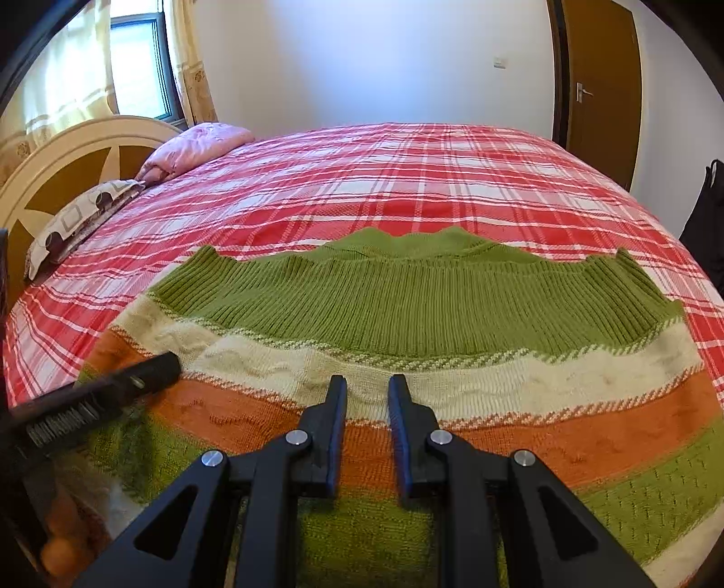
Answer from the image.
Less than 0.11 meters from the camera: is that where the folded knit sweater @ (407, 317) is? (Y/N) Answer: N
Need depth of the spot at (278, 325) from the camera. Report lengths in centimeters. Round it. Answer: Estimated at 16 centimeters.
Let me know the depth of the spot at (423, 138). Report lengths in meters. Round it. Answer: Looks like 0.62 meters.
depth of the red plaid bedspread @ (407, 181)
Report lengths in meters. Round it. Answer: About 0.34 meters.
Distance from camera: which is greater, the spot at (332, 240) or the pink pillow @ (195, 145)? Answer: I'd go with the pink pillow @ (195, 145).
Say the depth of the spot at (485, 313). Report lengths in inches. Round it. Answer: It's roughly 6 inches from the lens.
